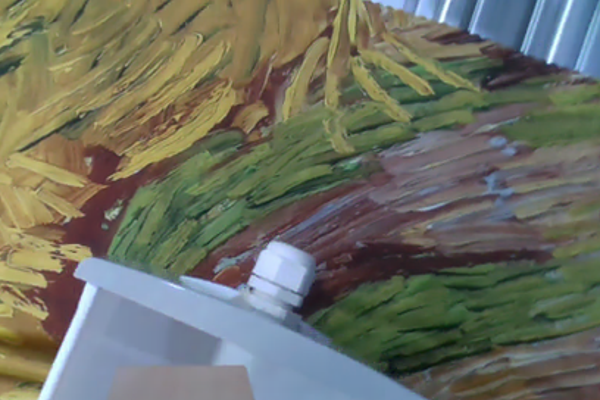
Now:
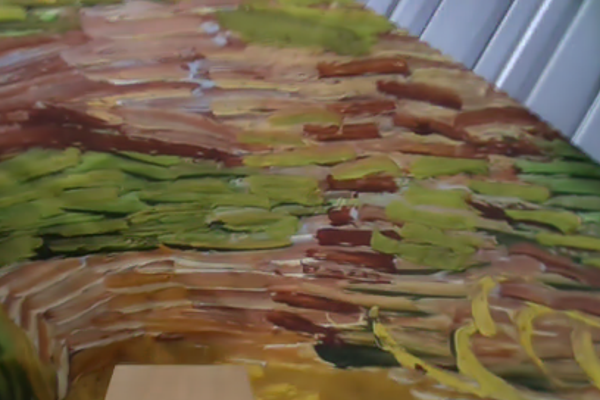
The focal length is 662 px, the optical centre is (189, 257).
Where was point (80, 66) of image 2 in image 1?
[388, 203]
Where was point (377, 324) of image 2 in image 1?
out of view
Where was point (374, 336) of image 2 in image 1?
out of view
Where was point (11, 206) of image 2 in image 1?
[353, 338]
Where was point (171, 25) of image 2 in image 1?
[462, 148]
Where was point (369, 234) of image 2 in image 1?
out of view
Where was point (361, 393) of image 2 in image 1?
out of view
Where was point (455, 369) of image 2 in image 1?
out of view
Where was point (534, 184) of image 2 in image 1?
out of view
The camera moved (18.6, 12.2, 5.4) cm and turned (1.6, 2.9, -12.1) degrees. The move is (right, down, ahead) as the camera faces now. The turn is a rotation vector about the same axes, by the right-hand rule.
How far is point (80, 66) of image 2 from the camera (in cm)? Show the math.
Same point in image 1: (388, 203)
Lens distortion: small
With the camera's turn undone = (388, 203) rotated by (-1.6, -2.9, 12.1) degrees = (357, 261)
Shift in x = 357 - 80 = 277 px
Pixels from centre = 357 - 189 = 168 px
Depth = (focal length · move right - pixels from centre · move ahead) / shift = (662 · 18.6 - 168 · 5.4) / 277 = (12313.2 - 907.2) / 277 = 11406 / 277 = 41.2 cm
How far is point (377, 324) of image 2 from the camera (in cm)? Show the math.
Same point in image 1: out of view, so can't triangulate
Depth by eye ≈ 42.0 cm
